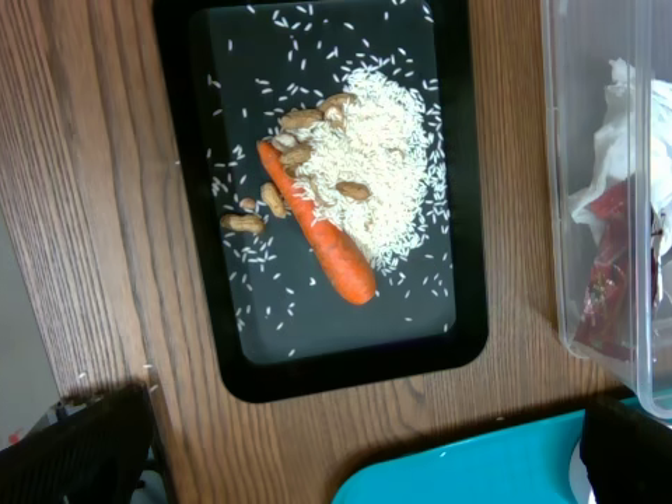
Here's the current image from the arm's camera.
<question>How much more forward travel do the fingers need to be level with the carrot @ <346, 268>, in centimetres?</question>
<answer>~20.4 cm</answer>
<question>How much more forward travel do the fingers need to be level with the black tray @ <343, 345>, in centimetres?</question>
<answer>~20.9 cm</answer>
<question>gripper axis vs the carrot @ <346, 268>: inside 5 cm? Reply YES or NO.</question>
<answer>NO</answer>
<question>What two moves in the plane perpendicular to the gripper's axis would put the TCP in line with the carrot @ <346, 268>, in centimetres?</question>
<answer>1.5 cm left, then 7.4 cm down</answer>
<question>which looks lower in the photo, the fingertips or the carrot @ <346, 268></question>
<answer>the fingertips</answer>
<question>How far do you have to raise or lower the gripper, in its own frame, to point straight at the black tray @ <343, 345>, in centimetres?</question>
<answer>14.2 cm down</answer>
